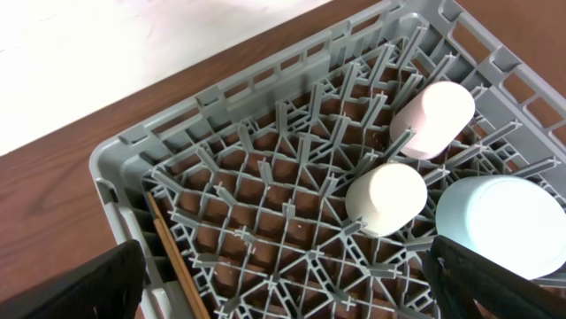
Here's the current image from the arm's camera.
<question>Please report the distance between the lens and the pink cup @ (434, 120). Give it in centimetres. Answer in a sentence.</question>
<answer>That's 30.9 cm.</answer>
<question>Depth estimate for pixel (39, 54), please. Give it in centimetres. Tell me briefly.</question>
<answer>33.4 cm or so.</answer>
<question>Determine whether the pale-blue bowl @ (500, 225) is positioned at a distance of less than 66 cm from the camera. True or false?</question>
<answer>true</answer>
<question>Along the optical axis, what's the offset from the slim wooden chopsticks @ (177, 265) to pixel (276, 176)? Give it in centimetres. Tell me briefly.</question>
<answer>Around 5.6 cm, I think.</answer>
<question>Range to the white cup @ (387, 198)? Give it in centimetres. Answer in a sentence.</question>
<answer>It's about 27.8 cm away.</answer>
<question>The pink cup @ (434, 120) and pixel (290, 289): distance? Give it in centimetres. Answer in a sentence.</question>
<answer>I'd say 25.3 cm.</answer>
